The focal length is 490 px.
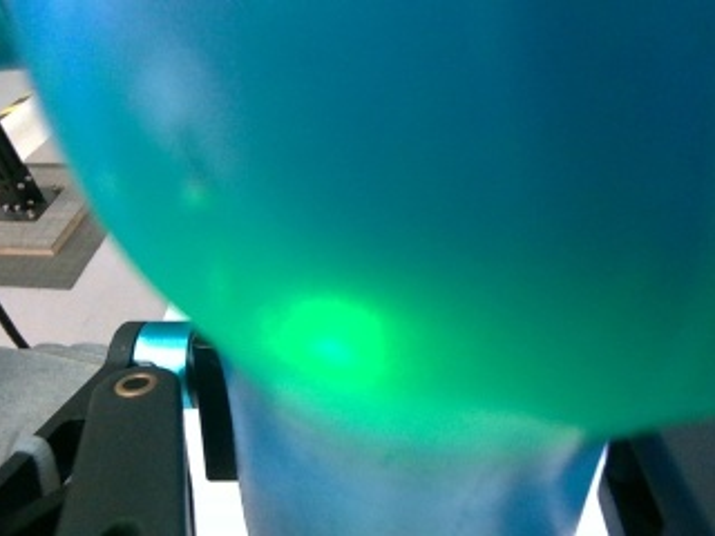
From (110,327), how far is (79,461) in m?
1.153

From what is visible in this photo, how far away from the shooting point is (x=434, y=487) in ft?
0.215

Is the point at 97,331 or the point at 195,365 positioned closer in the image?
the point at 195,365

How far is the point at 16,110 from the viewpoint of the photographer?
5.595ft

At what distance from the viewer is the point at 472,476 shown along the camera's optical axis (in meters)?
0.064

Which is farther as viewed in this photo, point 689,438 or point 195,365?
point 195,365

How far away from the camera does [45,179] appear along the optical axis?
1.519 metres

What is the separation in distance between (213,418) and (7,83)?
2673 millimetres

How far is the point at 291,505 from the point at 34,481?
1.47 inches

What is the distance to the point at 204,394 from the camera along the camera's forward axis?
89 millimetres

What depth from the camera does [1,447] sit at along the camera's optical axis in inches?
10.98

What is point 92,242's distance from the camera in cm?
130.1

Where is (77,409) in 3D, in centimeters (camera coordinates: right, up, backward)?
(-4.5, -2.3, -7.5)

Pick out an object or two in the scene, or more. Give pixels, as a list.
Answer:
- bulb (430, 188)

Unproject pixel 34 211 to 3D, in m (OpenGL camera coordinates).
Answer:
(-0.967, 0.171, -1.376)

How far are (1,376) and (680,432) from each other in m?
0.380

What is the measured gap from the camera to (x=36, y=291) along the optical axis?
115.8 centimetres

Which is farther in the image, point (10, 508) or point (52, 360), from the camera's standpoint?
point (52, 360)
